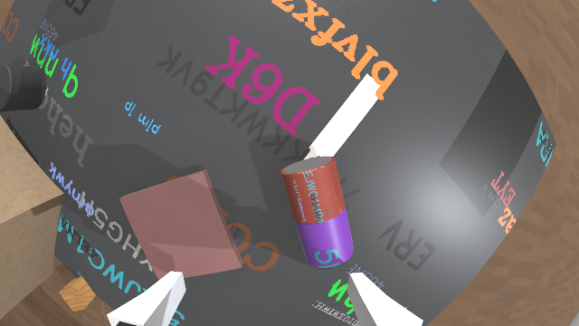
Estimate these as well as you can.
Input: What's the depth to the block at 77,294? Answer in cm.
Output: 13.0 cm or so.
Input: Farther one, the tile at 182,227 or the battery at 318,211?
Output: The tile.
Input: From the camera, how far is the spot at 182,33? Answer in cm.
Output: I'd say 11.5 cm.
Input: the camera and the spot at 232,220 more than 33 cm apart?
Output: Nope
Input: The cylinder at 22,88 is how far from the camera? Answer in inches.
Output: The depth is 3.6 in.
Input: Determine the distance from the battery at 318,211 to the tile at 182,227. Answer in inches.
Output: approx 3.0 in
